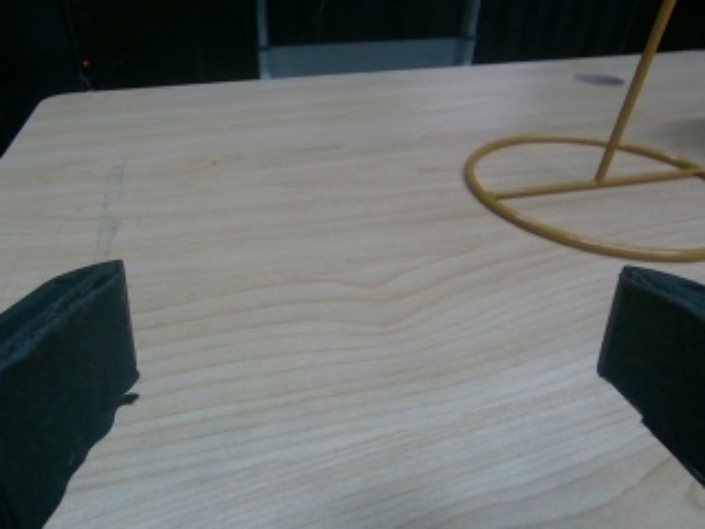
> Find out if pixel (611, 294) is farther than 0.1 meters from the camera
Yes
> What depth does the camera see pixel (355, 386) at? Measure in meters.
0.17 meters
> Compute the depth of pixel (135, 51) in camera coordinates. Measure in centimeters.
166 centimeters
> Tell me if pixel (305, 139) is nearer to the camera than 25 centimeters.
No
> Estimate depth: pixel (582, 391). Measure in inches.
7 inches
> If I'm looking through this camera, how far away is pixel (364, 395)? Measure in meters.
0.16 meters
